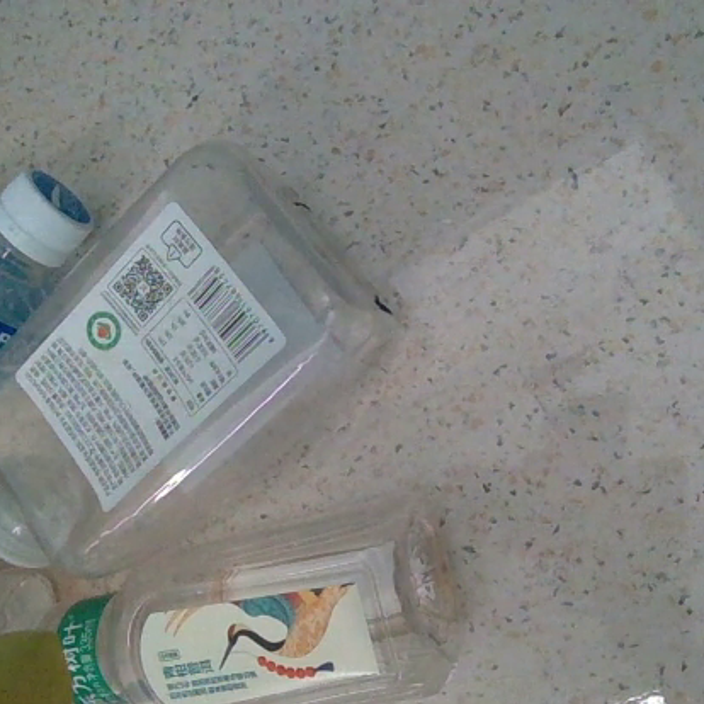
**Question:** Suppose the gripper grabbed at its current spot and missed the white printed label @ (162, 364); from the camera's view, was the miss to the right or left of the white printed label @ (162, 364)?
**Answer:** right

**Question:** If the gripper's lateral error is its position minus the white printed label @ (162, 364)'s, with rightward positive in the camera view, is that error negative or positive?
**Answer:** positive

